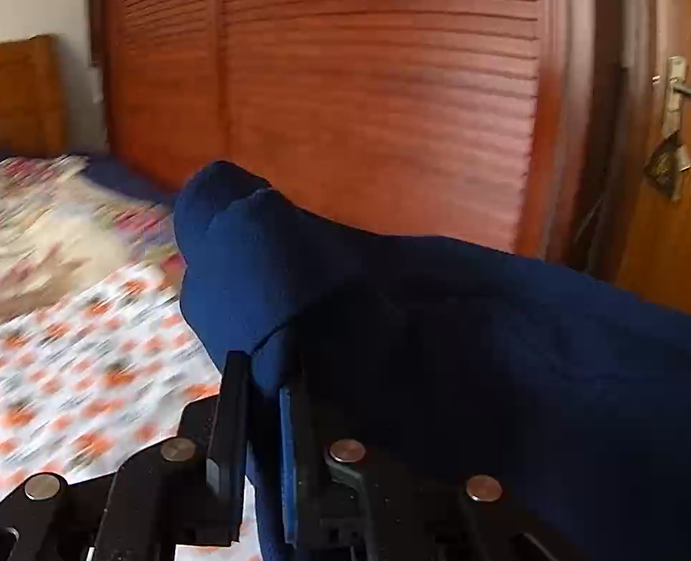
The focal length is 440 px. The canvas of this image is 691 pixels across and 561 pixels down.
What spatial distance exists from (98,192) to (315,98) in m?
0.57

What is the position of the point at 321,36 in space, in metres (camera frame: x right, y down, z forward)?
(-0.026, -0.386, 0.625)

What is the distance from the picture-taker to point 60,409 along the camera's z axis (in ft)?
1.33

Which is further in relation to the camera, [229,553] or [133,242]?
[133,242]

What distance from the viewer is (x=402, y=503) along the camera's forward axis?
0.07 meters

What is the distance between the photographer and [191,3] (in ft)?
2.68

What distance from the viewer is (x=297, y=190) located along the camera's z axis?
79.2 cm

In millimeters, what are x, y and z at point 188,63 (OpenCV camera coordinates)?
(-354, -511, 899)

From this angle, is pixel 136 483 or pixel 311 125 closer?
pixel 136 483

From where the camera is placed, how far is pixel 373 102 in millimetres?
613

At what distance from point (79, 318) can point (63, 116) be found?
132.4cm

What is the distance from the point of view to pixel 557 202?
476 millimetres

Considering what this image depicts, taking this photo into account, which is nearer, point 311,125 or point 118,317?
point 118,317

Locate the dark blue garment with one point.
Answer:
[525,363]

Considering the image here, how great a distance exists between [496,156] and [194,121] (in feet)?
2.42

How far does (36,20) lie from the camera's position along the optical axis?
1.19 m

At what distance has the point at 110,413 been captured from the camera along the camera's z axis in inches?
16.31

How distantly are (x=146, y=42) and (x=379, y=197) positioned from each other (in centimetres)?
86.2
